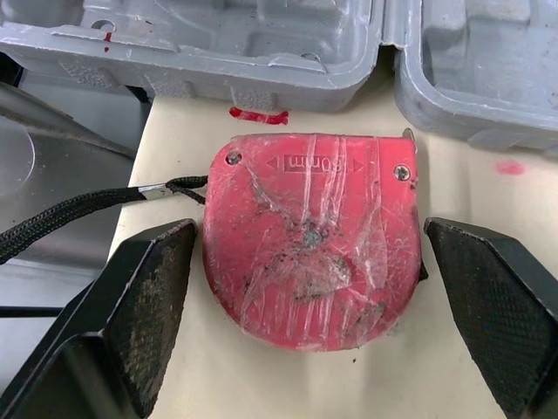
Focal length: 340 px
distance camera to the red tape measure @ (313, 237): 8.7 centimetres
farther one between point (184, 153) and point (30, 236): point (184, 153)
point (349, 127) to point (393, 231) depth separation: 2.5 centimetres
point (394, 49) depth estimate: 11.3 centimetres
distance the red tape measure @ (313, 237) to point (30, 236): 7.0 centimetres
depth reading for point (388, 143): 9.5 centimetres
